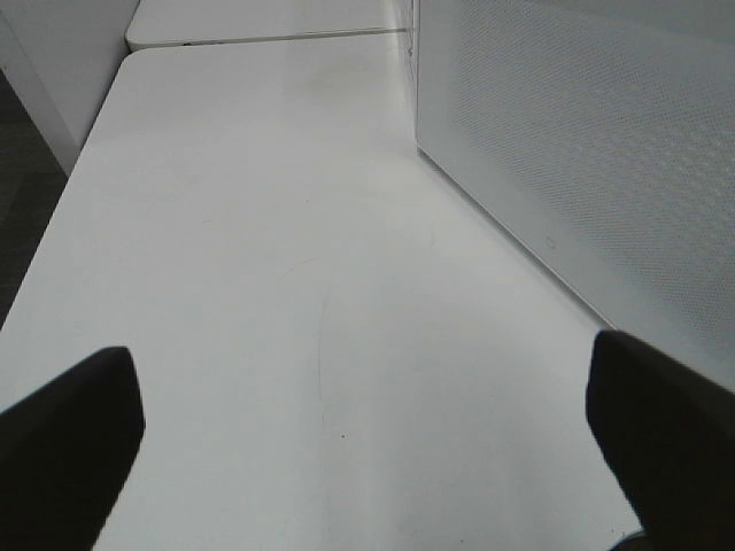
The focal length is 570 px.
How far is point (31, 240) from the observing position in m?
1.435

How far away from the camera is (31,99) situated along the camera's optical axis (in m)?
0.533

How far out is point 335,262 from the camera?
47.0 cm

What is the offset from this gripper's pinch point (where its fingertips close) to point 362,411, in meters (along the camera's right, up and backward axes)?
(-0.002, -0.078, -0.265)

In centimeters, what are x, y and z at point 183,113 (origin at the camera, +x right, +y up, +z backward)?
(-19.7, 14.9, -61.7)

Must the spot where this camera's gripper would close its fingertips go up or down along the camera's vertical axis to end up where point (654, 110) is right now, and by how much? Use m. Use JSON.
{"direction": "up", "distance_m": 0.104}

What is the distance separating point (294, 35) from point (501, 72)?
15.44 inches

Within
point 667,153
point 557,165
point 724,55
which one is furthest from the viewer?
point 557,165

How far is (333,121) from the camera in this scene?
0.592 meters

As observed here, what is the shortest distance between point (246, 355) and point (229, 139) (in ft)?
0.843

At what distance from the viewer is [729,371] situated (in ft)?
1.066

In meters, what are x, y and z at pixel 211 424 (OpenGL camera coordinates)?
(-0.104, -0.118, -0.387)

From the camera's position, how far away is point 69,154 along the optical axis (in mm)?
590

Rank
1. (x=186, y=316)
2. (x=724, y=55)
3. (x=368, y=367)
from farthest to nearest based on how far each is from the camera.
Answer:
(x=186, y=316), (x=368, y=367), (x=724, y=55)

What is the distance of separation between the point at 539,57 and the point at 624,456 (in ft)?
0.964

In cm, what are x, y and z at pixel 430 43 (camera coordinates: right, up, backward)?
(5.1, 16.3, -44.7)

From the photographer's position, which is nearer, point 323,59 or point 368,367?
point 368,367

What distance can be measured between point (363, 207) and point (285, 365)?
6.55 inches

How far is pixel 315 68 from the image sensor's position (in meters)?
0.657

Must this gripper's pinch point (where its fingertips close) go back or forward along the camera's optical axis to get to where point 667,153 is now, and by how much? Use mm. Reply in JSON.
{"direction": "forward", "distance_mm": 179}

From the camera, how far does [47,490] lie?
8.9cm

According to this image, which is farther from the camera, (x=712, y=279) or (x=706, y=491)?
(x=712, y=279)

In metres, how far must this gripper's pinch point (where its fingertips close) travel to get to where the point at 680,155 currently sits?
0.249

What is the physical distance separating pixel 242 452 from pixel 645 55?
0.330 metres

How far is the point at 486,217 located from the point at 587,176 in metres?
0.140

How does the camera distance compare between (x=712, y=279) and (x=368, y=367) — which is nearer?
(x=712, y=279)

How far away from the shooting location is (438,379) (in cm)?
39.7
